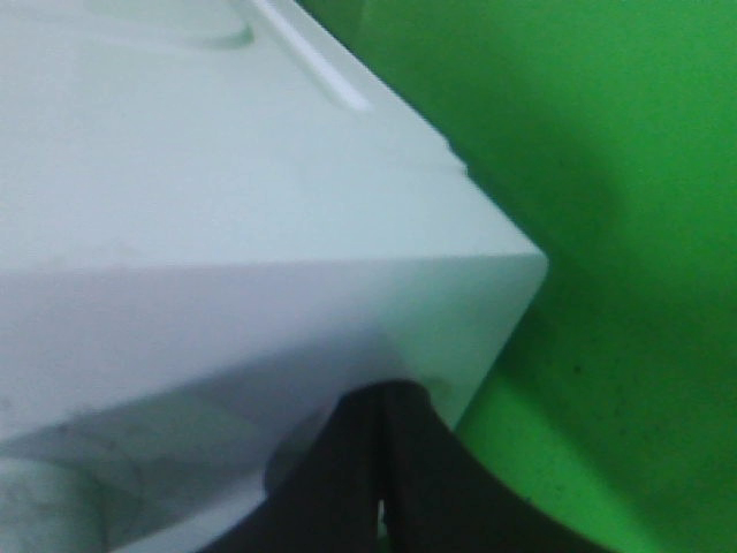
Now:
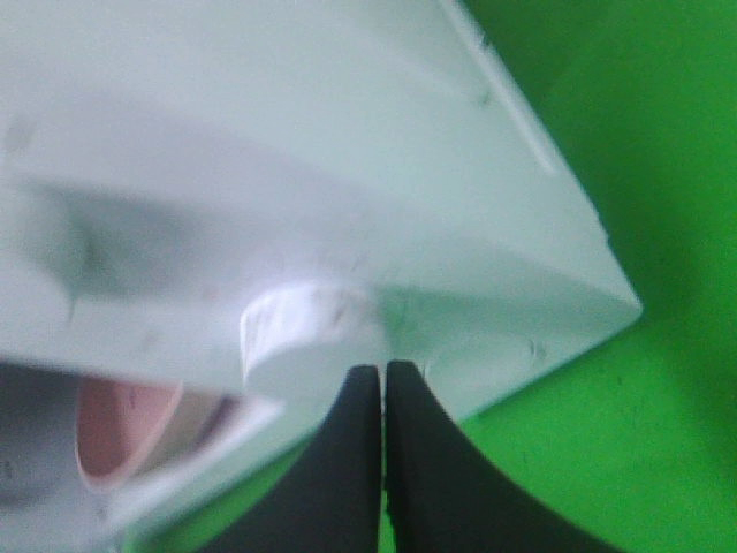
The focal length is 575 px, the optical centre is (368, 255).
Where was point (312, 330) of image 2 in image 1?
out of view
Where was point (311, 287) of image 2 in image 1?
out of view
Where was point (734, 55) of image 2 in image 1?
out of view
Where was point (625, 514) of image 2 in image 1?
out of view
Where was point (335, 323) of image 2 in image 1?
out of view
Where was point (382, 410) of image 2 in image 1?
on the gripper
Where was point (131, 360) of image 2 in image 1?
out of view
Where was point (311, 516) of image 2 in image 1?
on the gripper
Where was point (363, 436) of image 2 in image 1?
on the gripper
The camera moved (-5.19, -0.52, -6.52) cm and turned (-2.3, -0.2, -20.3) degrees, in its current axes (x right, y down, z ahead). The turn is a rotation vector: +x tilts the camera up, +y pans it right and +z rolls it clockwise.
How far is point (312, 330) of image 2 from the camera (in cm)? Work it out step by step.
In image 1: out of view, so can't triangulate
Estimated depth: about 12.4 cm
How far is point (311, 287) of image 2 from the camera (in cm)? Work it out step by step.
In image 1: out of view, so can't triangulate
Estimated depth: about 12.9 cm
